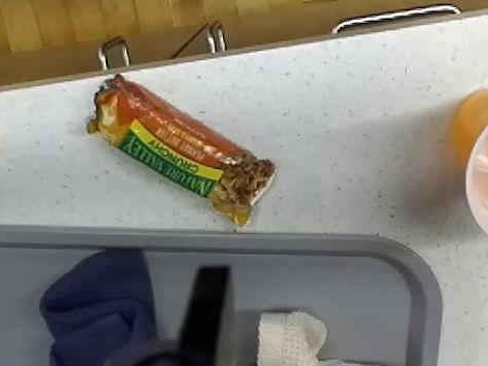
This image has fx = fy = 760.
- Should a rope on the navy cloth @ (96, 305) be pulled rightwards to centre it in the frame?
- Yes
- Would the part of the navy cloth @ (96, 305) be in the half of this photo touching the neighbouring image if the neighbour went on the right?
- No
